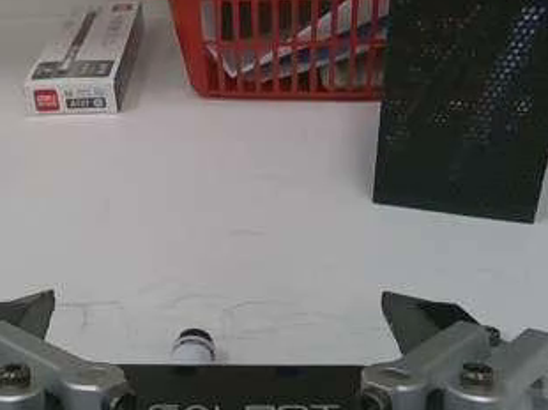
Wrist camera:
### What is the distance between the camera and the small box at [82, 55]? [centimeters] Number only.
43.5

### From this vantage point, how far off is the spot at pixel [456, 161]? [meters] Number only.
0.317

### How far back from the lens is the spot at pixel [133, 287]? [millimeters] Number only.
290

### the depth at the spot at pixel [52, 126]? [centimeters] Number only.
40.3

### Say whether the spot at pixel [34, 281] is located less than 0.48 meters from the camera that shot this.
yes

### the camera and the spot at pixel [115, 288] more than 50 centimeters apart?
no

